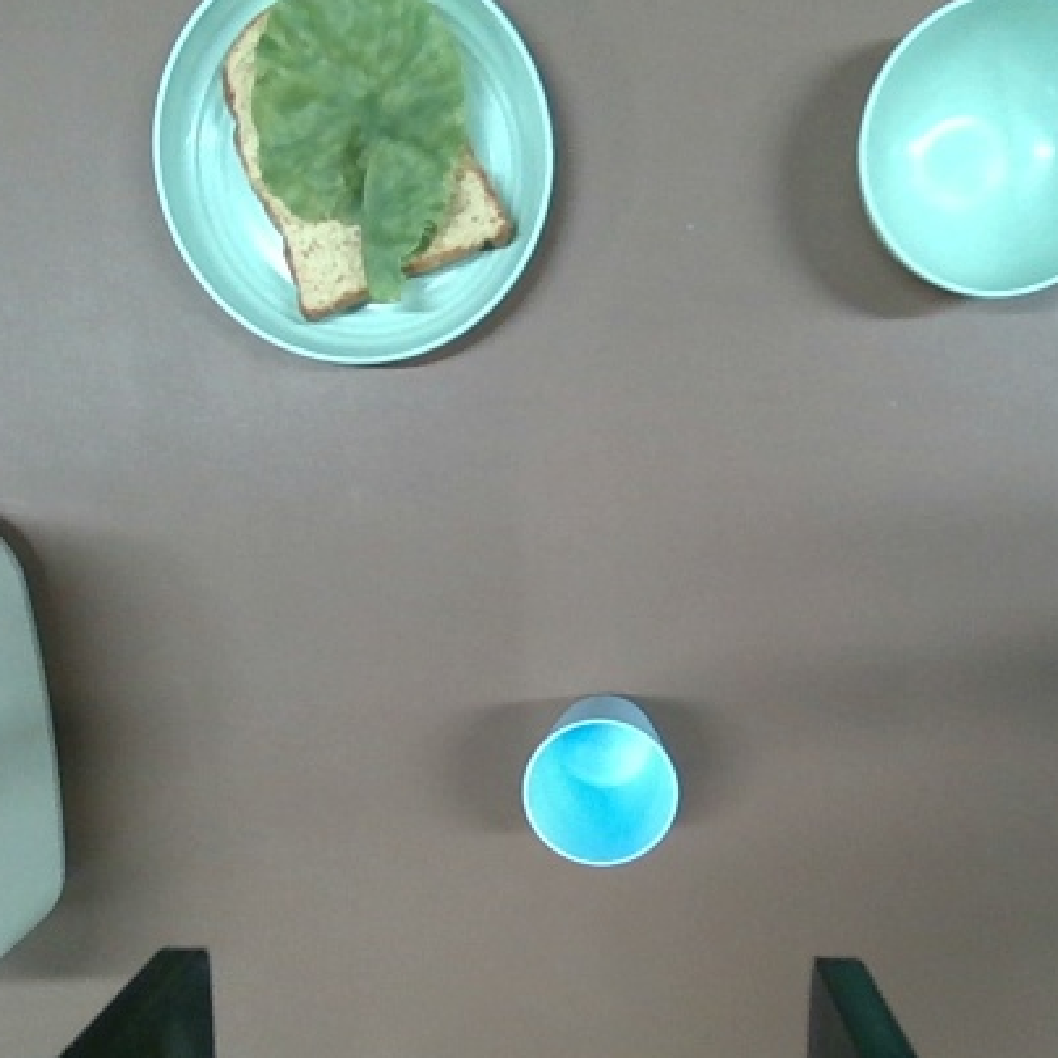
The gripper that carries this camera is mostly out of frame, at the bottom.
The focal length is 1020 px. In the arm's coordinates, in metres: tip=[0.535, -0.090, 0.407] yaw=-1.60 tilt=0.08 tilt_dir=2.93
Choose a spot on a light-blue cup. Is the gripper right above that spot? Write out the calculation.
Light-blue cup: at (601, 781)
Going straight down, the gripper lands at: (569, 617)
Gap right in the image ≈ 0.016 m
Gap up in the image ≈ -0.094 m
Image right, in the arm's axes = (cos(yaw), sin(yaw)) = (cos(-1.60), sin(-1.60)) = (-0.029, -1.000)
Image up, in the arm's axes = (-sin(yaw), cos(yaw)) = (1.000, -0.029)
Move = gap right × image right + gap up × image up = 0.016 × (-0.029, -1.000) + (-0.094) × (1.000, -0.029) = (-0.094, -0.013) m
Target = tip + move = (0.535, -0.090) + (-0.094, -0.013) = (0.441, -0.103) m
Length of the move = √((-0.094)² + (-0.013)²) = 0.095 m
Lined up (within 0.02 m)? 0.095 ≥ 0.02, so no
